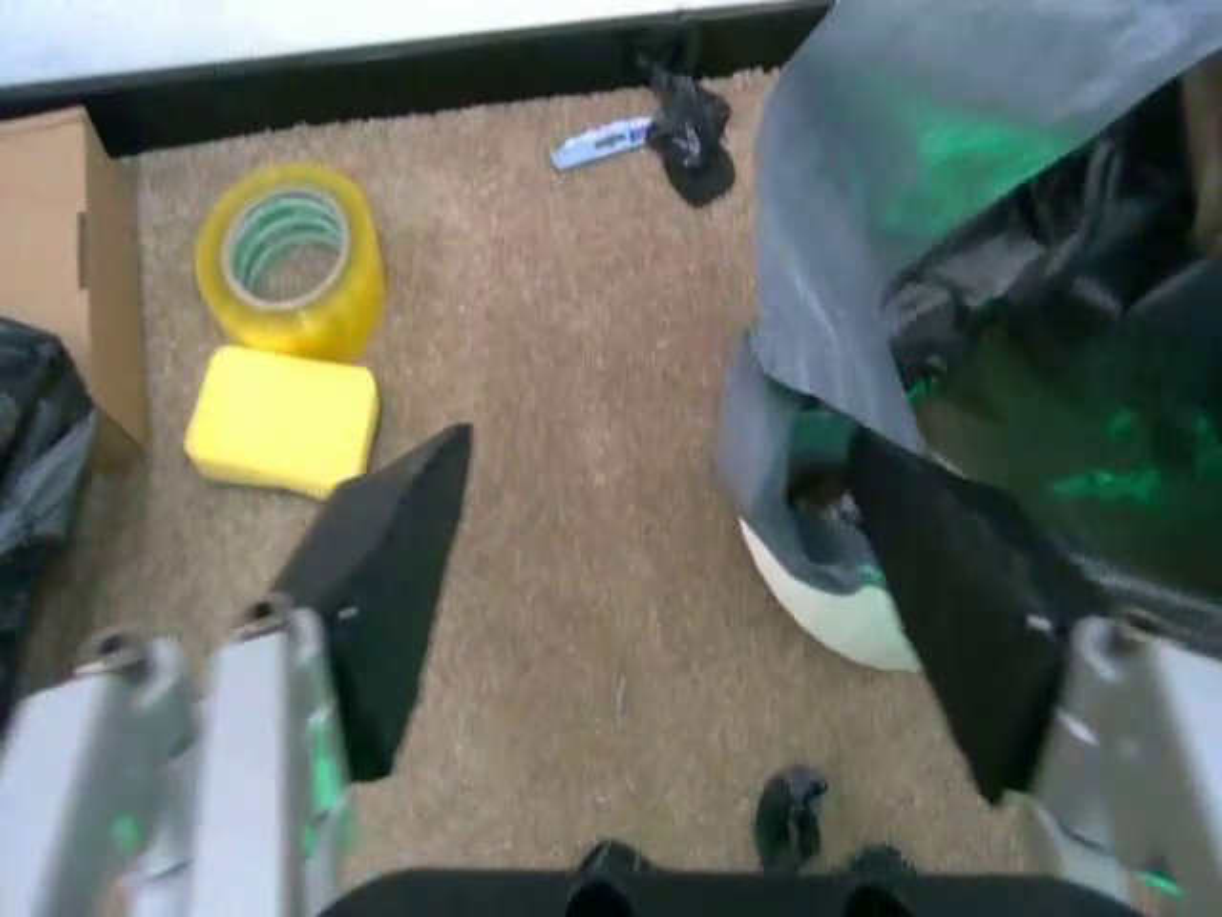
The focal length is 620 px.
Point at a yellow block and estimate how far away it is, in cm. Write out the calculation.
Pixel: (277, 421)
Endpoints: (195, 408), (371, 437)
Apparent size = √((371 - 195)² + (437 - 408)²) = 178 px
Real size ≈ 11.4 cm
Distance from the camera = focal length × real size / apparent size = 620 × 11.4 / 178 = 39.7 cm
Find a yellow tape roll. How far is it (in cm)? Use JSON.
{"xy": [281, 209], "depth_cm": 45.9}
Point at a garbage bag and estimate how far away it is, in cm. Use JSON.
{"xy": [48, 421], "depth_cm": 34.2}
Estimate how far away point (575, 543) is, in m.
0.43
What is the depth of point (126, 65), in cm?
46.5
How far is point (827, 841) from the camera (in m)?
0.37
